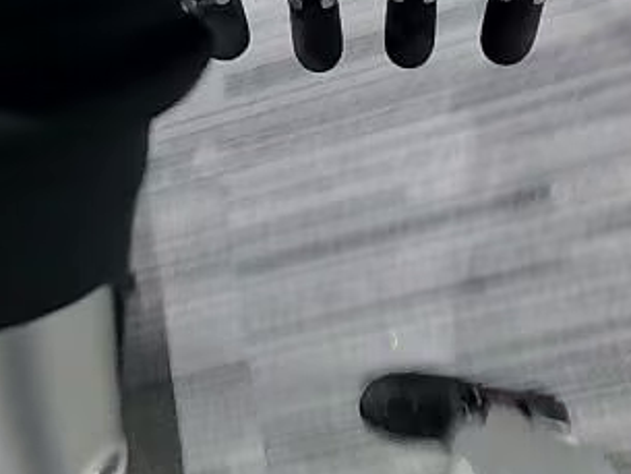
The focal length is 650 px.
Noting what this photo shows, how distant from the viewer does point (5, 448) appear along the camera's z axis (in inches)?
2.87

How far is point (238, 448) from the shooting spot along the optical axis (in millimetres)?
649

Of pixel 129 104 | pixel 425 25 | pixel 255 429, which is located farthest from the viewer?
pixel 255 429

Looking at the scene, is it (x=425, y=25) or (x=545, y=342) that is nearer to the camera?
(x=425, y=25)

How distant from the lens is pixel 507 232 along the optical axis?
611mm

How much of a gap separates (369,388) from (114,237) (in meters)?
0.559

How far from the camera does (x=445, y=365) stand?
0.610 metres

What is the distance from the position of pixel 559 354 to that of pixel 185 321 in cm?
36.7

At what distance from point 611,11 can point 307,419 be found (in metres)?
0.496

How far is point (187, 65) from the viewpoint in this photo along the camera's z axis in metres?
0.070

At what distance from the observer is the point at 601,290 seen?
0.585m

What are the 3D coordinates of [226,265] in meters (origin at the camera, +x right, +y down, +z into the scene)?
(-0.091, 0.029, 0.677)

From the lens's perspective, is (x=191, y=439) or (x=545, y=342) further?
(x=191, y=439)

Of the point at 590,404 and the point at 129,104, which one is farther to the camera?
the point at 590,404

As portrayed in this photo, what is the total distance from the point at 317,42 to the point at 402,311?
46.0cm

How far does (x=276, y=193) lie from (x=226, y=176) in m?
0.059

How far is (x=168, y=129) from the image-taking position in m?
0.715

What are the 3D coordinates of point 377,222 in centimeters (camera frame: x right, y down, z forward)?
(6.1, -1.5, 64.3)

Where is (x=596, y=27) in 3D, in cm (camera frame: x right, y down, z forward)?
(27.6, -20.5, 61.6)

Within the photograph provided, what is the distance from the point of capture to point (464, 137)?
2.076 ft

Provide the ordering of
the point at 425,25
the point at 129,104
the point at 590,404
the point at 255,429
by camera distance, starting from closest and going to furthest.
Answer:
the point at 129,104
the point at 425,25
the point at 590,404
the point at 255,429

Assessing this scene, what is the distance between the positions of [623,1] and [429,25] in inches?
20.74

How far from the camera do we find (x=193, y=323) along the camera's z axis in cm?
67.8
